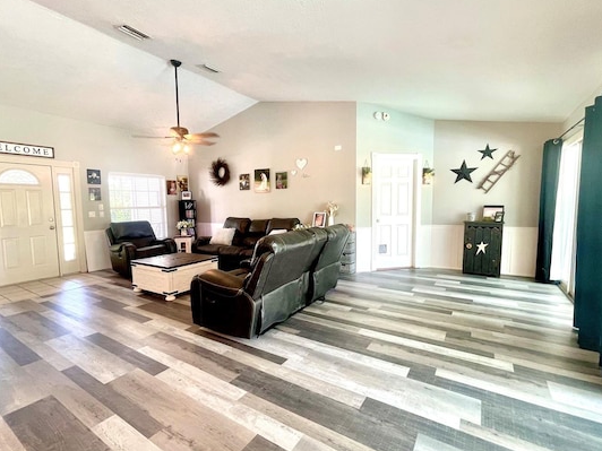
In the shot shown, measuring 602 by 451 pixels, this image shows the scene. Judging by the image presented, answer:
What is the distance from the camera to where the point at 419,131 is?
19.0 feet

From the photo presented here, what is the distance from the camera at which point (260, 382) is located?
87.1 inches

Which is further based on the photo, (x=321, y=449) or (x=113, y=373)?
(x=113, y=373)

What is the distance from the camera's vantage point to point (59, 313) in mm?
3454

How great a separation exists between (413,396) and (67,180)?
252 inches

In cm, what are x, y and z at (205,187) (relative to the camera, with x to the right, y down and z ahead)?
(-239, -95, 723)

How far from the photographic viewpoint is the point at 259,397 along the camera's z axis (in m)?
2.05

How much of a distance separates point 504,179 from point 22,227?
8393 millimetres

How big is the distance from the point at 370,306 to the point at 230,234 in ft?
10.9

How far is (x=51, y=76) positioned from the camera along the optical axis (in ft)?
13.2

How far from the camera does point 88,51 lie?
3.71 m

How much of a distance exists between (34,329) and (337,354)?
3201 millimetres

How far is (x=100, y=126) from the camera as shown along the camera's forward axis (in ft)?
18.8

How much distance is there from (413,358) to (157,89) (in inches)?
212

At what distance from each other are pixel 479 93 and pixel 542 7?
1982 mm

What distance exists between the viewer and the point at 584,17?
7.82 feet

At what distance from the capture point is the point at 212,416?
6.09 feet

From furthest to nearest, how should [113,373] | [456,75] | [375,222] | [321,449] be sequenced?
1. [375,222]
2. [456,75]
3. [113,373]
4. [321,449]

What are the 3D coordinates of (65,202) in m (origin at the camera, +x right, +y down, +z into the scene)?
(-4.44, -0.42, 5.32)

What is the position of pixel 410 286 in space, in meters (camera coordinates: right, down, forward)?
(1.66, 0.94, 4.70)

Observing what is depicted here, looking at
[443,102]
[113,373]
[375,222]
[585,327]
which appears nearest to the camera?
[113,373]

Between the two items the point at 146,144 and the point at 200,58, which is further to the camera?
the point at 146,144

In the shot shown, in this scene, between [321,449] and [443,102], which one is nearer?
[321,449]
